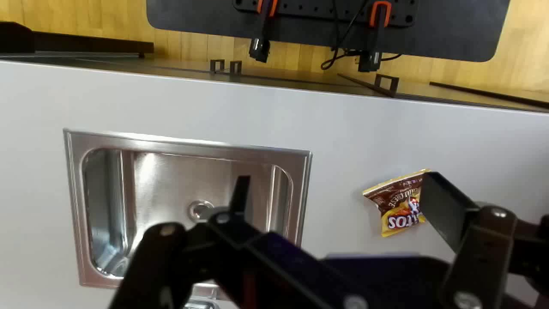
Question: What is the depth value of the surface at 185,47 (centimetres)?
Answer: 136.4 centimetres

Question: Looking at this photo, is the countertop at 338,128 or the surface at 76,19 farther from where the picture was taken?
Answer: the surface at 76,19

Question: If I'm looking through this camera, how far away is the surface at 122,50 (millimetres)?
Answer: 1092 millimetres

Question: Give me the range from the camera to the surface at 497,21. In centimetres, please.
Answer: 52.0 centimetres

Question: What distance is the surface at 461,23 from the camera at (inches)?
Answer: 20.6 inches

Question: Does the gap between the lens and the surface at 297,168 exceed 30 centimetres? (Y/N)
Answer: Y

